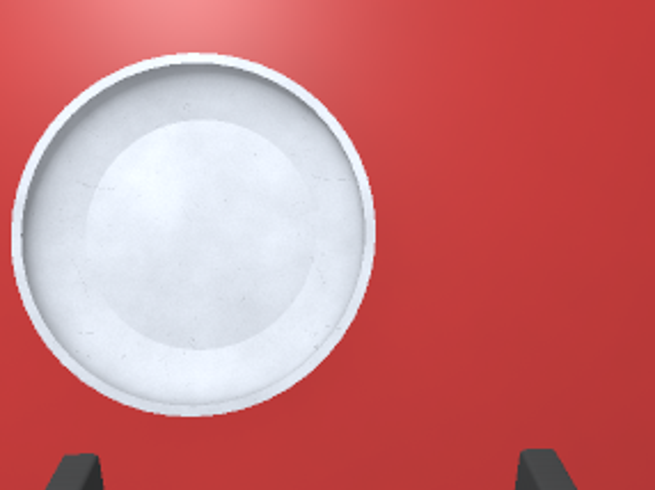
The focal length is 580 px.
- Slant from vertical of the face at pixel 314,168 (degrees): 69°
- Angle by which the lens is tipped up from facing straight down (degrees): 3°
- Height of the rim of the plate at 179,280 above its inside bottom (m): 0.016 m
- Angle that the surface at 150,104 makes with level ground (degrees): 26°
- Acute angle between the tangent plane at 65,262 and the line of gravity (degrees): 67°
